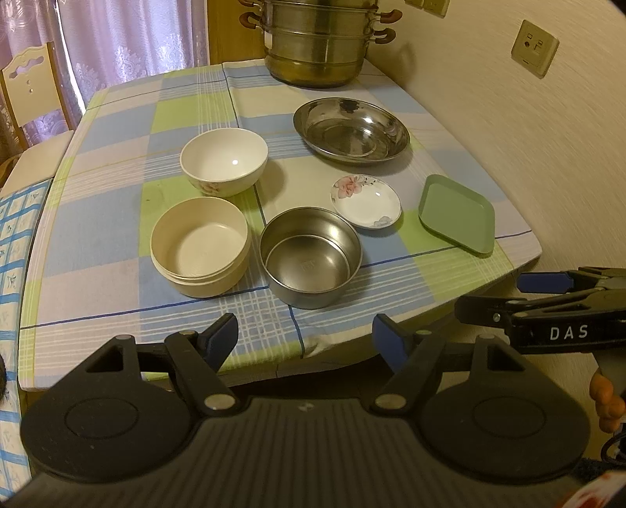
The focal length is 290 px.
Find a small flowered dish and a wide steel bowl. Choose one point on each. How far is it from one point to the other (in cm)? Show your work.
Small flowered dish: pixel (364, 200), depth ≈ 43.0 cm
Wide steel bowl: pixel (312, 253), depth ≈ 36.7 cm
Gap across the image ≈ 11.2 cm
Depth gap = 43.0 - 36.7 = 6.3 cm
Distance = sqrt(gap across the image^2 + depth gap^2) = sqrt(11.2^2 + 6.3^2) = 12.9 cm
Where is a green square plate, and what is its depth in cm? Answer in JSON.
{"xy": [455, 212], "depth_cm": 43.8}
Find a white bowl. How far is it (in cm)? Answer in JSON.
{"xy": [222, 163], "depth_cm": 41.8}
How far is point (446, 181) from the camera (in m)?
0.466
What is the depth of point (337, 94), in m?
0.633
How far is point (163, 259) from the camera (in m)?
0.318
